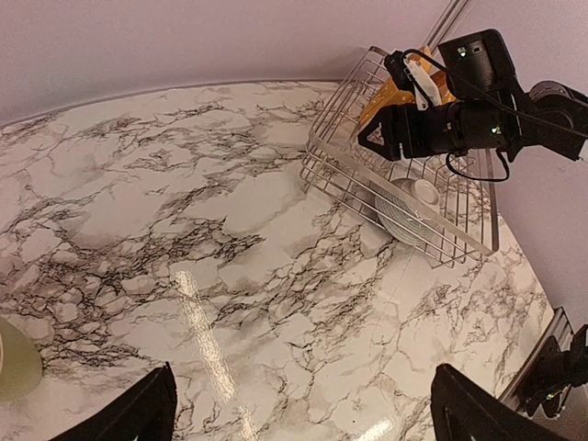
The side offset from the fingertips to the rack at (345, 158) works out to 5 cm right.
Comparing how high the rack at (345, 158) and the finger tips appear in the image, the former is higher.
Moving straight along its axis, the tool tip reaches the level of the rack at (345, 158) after 29 cm.
